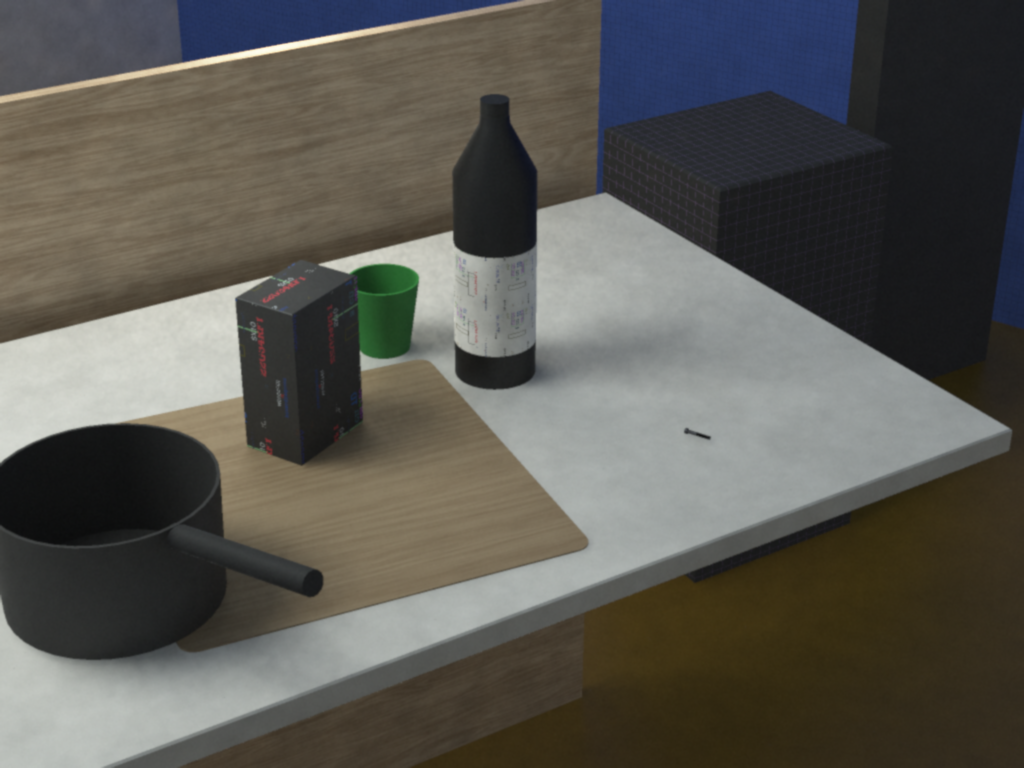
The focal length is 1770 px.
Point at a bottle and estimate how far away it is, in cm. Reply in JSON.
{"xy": [495, 253], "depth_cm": 181.8}
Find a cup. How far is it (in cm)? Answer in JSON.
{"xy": [386, 309], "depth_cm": 191.6}
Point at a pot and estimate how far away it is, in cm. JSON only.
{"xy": [115, 506], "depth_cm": 163.6}
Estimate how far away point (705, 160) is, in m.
2.846
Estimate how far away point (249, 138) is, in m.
2.091
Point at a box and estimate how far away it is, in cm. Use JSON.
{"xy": [300, 361], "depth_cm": 170.4}
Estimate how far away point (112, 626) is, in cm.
146.9
